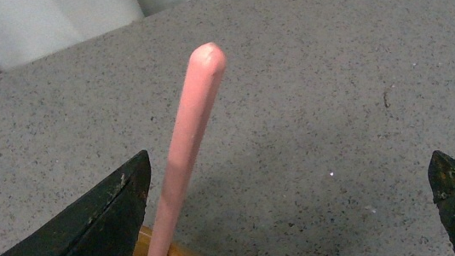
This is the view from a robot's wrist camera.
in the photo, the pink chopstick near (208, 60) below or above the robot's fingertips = above
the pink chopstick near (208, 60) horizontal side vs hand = left
